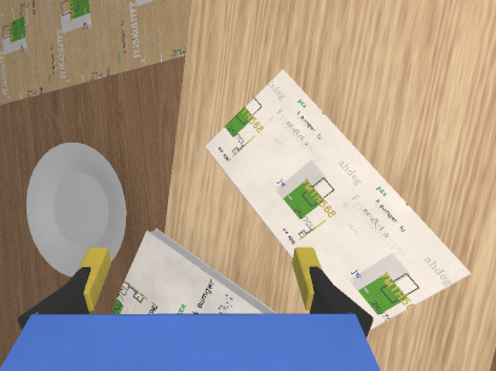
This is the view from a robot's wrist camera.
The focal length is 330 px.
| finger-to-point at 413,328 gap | 0.218 m. |
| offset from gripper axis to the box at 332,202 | Right 0.080 m, up 0.001 m. |
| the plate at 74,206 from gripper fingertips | 0.310 m. |
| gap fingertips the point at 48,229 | 0.346 m. |
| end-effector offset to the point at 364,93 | Right 0.135 m, up 0.041 m, forward 0.156 m. |
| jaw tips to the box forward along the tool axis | 0.047 m. |
